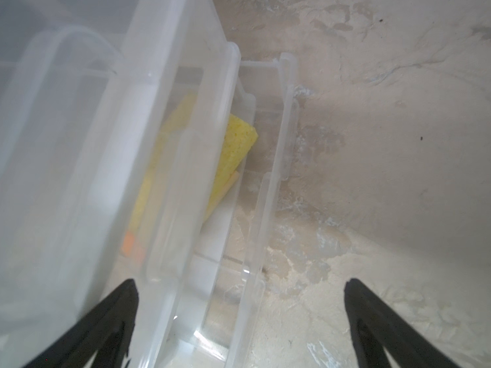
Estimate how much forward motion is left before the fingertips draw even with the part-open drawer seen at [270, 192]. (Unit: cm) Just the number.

11.5

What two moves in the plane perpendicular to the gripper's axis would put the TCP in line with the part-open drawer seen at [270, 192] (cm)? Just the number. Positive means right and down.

(2.6, 2.3)

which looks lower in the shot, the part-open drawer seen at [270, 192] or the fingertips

the fingertips

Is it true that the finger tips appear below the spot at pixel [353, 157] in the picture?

yes

